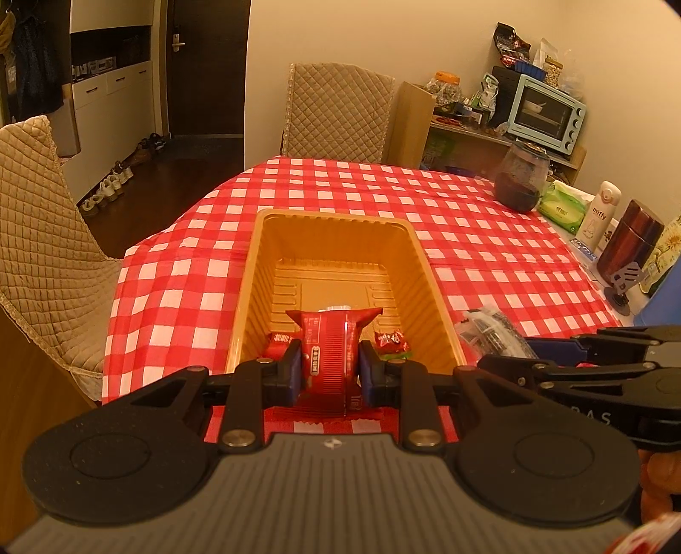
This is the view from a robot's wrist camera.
How far does the yellow plastic tray at (256, 273) sit from the white bottle at (598, 217)?
Options: 287 mm | 1229 mm | 757 mm | 466 mm

757 mm

For this image, is the yellow plastic tray at (256, 273) less than 150 mm away from the camera?
Options: Yes | No

No

Please report the distance between the lens and the green wipes pack at (562, 209).
Options: 675 mm | 424 mm | 266 mm

675 mm

What distance separates the red snack packet at (330, 345) from the camera?
Options: 137 mm | 70 mm

137 mm

